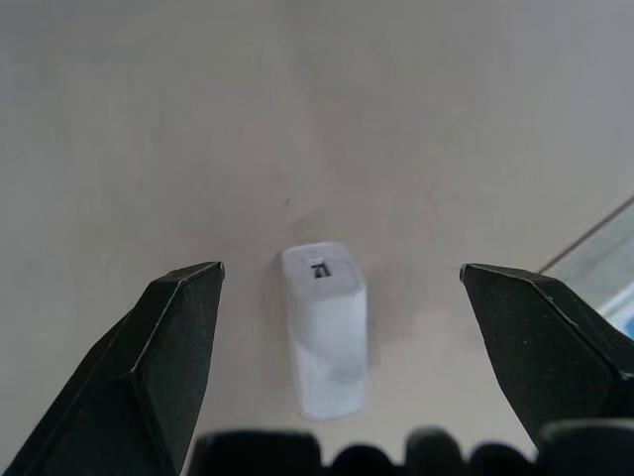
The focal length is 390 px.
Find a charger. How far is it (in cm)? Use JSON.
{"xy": [326, 328], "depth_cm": 11.5}
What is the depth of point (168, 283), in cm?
7.6
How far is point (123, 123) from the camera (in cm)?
11.3
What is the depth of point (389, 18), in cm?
11.7
